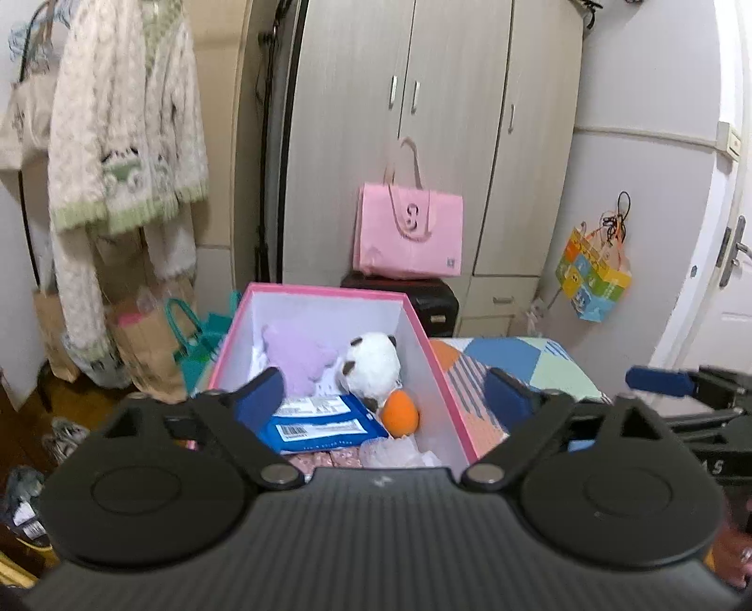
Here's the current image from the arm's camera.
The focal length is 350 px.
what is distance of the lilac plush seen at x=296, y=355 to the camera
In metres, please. 0.426 metres.
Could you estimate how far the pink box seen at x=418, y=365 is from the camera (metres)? 0.389 metres.
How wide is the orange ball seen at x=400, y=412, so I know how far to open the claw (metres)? 0.039 metres.
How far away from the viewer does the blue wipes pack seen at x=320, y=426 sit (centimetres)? 32.5 centimetres.
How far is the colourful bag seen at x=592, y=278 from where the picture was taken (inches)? 38.0 inches.
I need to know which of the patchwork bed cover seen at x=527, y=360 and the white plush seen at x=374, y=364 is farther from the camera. The patchwork bed cover.
